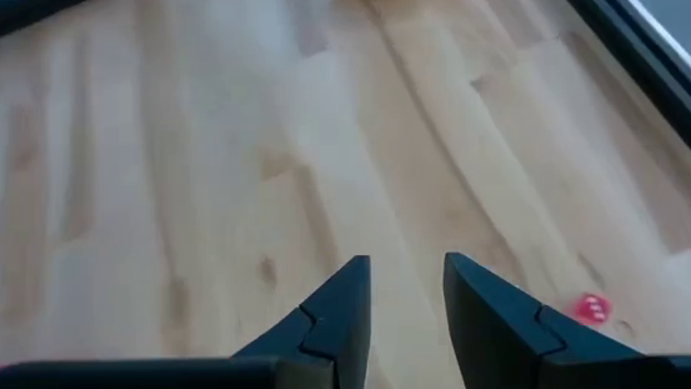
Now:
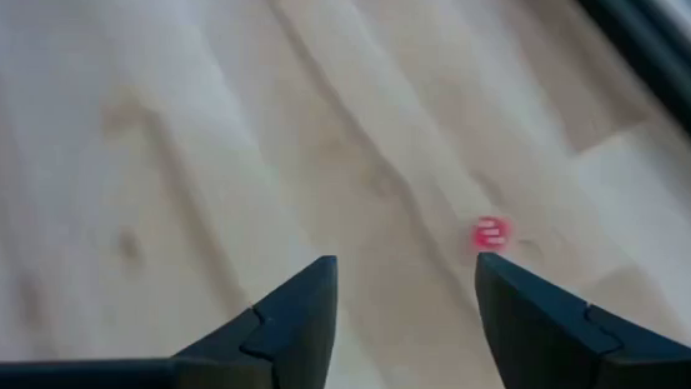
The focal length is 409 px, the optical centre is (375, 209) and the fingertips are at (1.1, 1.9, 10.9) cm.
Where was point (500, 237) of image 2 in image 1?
[600, 313]
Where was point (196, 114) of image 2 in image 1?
[340, 172]
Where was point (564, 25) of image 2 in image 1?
[663, 145]
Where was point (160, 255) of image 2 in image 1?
[294, 284]
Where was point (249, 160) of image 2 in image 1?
[382, 217]
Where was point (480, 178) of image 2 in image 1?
[584, 261]
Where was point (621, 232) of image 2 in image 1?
out of view
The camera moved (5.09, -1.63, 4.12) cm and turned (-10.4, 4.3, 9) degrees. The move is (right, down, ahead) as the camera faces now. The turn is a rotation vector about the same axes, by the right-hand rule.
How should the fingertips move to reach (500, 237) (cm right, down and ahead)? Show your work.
Match in image 1: (600, 313)
Lens distortion: small
With the camera's turn undone = (600, 313) rotated by (10.4, -4.3, -9) degrees = (564, 203)
Shift in x = 564 - 500 = 64 px
Pixels from centre = 564 - 375 = 189 px
Depth = (focal length * move right - pixels from centre * move ahead) / shift = (409 * 5.09 - 189 * 4.12) / 64 = (2081.81 - 778.68) / 64 = 1303.13 / 64 = 20.4 cm
Right of the camera = (x - centre x) * depth / focal length = (500 - 375) * 20.4 / 409 = 6.2 cm
Down from the camera = (y - centre y) * depth / focal length = (237 - 209) * 20.4 / 409 = 1.4 cm
Offset = (right, down, depth) - fingertips = (6.2, 1.4, 20.4) - (1.1, 1.9, 10.9) = (5.1, -0.5, 9.5) cm
Is that point where the fingertips would close? no
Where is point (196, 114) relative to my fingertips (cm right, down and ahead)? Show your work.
Match in image 1: (340, 172)
Lens distortion: small
With the camera's turn undone = (340, 172) rotated by (10.4, -4.3, -9) degrees = (296, 103)
Shift in x = 296 - 196 = 100 px
Pixels from centre = 296 - 375 = -79 px
Depth = (focal length * move right - pixels from centre * move ahead) / shift = (409 * 5.09 - (-79) * 4.12) / 100 = (2081.81 - (-325.48)) / 100 = 2407.29 / 100 = 24.1 cm
Right of the camera = (x - centre x) * depth / focal length = (196 - 375) * 24.1 / 409 = -10.5 cm
Down from the camera = (y - centre y) * depth / focal length = (114 - 209) * 24.1 / 409 = -5.6 cm
Offset = (right, down, depth) - fingertips = (-10.5, -5.6, 24.1) - (1.1, 1.9, 10.9) = (-11.6, -7.5, 13.2) cm
Is that point where the fingertips would close? no
